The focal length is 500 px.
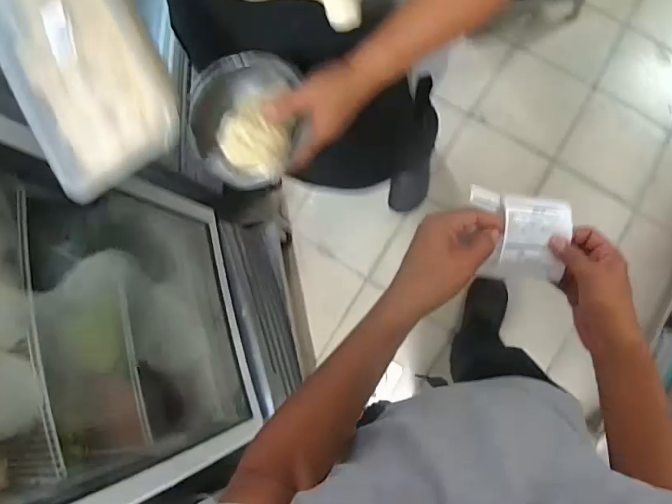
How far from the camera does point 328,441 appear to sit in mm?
463

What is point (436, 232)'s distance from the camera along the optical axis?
18.00 inches

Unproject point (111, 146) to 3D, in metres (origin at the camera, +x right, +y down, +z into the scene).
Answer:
(-0.226, -0.098, 0.454)

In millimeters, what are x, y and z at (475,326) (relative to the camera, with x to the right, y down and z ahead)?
(348, 192, 1229)

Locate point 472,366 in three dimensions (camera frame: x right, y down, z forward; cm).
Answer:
(31.5, 27.5, 113.1)

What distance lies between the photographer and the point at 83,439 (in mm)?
801

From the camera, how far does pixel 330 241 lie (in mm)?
1539

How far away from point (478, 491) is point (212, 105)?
477 mm

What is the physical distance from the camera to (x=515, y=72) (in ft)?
4.777

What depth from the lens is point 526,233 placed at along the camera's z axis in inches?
19.23

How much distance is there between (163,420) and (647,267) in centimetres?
140.3

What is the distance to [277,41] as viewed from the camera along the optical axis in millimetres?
519

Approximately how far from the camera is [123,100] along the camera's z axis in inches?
16.93

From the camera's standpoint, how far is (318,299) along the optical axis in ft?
5.085
